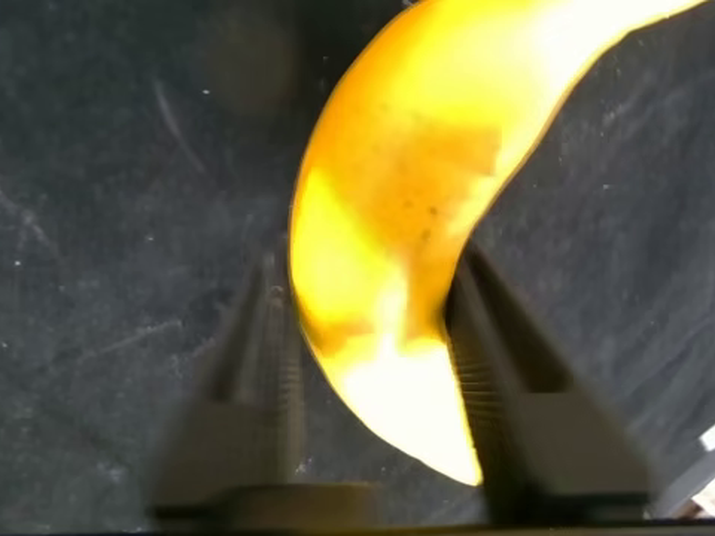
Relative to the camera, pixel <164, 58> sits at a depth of 108 mm.
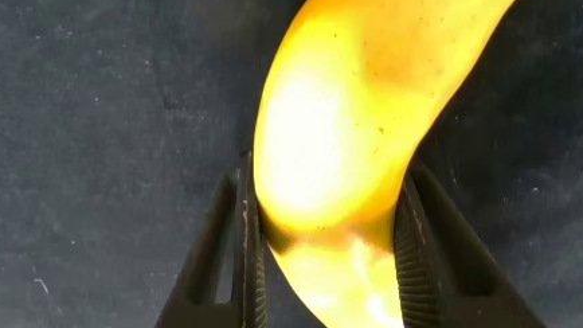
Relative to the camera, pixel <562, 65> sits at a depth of 113 mm.
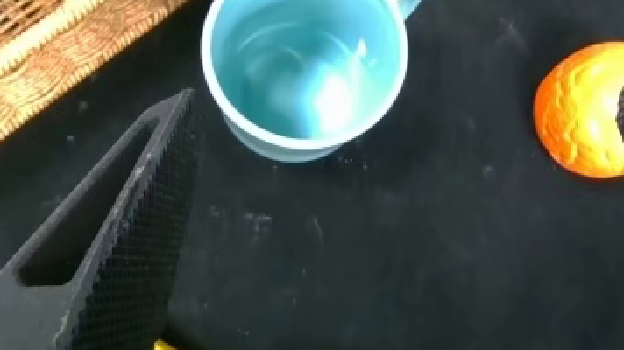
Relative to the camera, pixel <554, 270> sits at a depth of 313 mm.
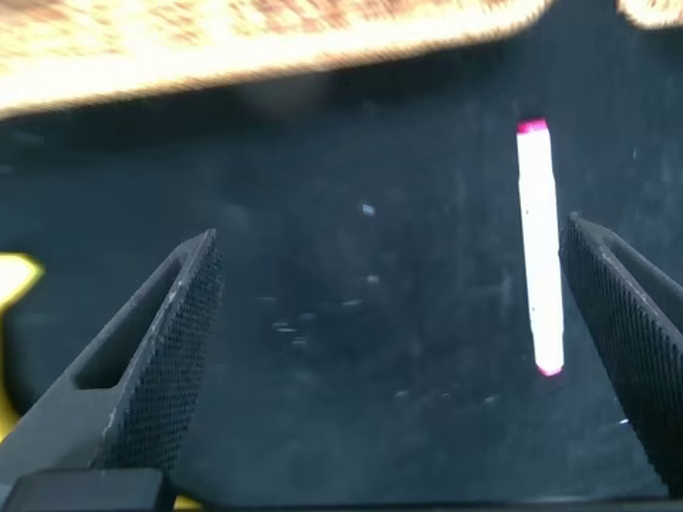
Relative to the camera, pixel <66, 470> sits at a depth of 62 mm.
